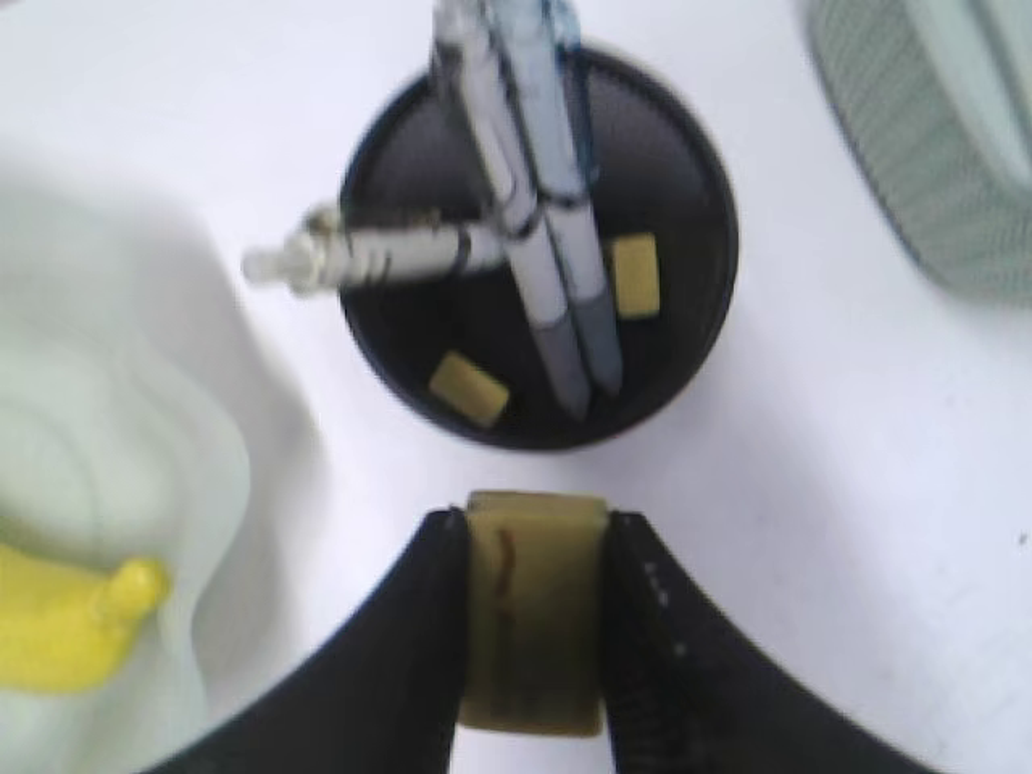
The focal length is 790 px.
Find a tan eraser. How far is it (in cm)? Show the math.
Location: (532, 610)
Opposite edges: (530, 734), (540, 494)
Span in the image = √((540 − 530)² + (734 − 494)²) = 240 px
True span ≈ 3.4 cm
Distance = focal length × true span ÷ span in the image = 790 × 3.4 ÷ 240 = 11.2 cm
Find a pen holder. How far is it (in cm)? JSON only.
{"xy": [665, 178], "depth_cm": 17.3}
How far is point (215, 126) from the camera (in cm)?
27.0
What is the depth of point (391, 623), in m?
0.09
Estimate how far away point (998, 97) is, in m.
0.17
